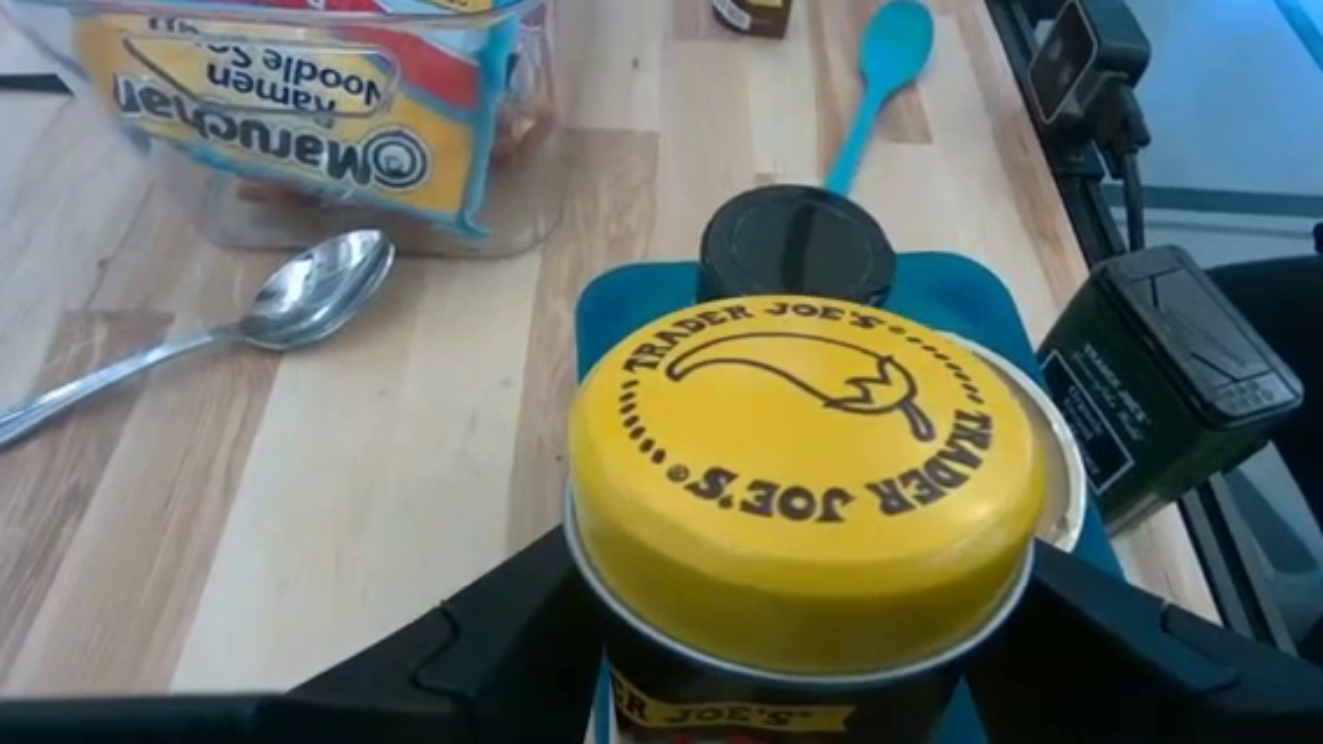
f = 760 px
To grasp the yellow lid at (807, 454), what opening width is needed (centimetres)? 4.4 centimetres or so.
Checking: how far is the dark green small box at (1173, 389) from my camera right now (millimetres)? 196 millimetres or so.
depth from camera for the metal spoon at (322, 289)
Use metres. Depth: 0.268 metres.
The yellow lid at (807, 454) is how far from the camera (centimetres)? That's 6.7 centimetres.
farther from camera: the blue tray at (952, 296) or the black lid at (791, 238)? My answer is the blue tray.
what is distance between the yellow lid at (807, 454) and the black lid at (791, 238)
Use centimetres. The distance is about 11.4 centimetres.
